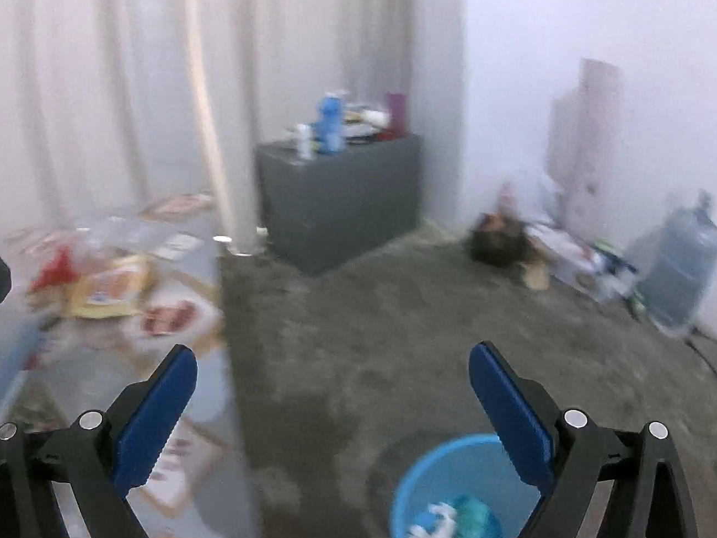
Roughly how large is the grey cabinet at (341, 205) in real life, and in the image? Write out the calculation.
Real size ≈ 60.8 cm
Edge pixels: (261, 210), (421, 201)
Apparent size = √((421 - 261)² + (210 - 201)²) = 160 px
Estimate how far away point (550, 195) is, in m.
1.161
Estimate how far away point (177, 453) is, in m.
0.170
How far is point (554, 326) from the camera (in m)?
0.822
